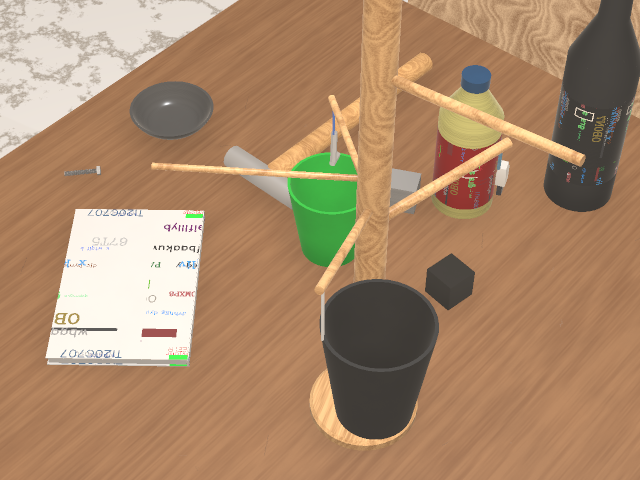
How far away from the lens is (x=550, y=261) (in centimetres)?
135.0

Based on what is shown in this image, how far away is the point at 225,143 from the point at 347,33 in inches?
9.95

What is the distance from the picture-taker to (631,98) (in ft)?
4.26

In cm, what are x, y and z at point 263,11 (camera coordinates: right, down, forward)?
(-7.3, -29.7, 164.8)

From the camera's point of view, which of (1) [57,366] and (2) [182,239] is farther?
(2) [182,239]

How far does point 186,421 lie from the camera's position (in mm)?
1208

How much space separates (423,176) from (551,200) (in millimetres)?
145

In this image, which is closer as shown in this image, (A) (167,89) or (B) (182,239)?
(B) (182,239)

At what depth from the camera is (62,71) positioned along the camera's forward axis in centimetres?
304.5

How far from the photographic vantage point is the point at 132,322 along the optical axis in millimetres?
1277

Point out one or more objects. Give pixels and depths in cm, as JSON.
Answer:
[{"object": "bowl", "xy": [171, 110], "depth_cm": 150.8}, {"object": "cup", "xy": [378, 341], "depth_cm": 103.8}]

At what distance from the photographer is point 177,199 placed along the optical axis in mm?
1412

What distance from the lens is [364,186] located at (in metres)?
0.99

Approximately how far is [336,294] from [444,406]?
0.28 meters

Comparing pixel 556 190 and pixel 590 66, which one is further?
pixel 556 190

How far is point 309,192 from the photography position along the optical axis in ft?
4.42

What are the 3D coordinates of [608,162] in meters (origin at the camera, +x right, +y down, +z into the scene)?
(0.307, -0.083, 1.352)

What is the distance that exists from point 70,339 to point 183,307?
0.12 m
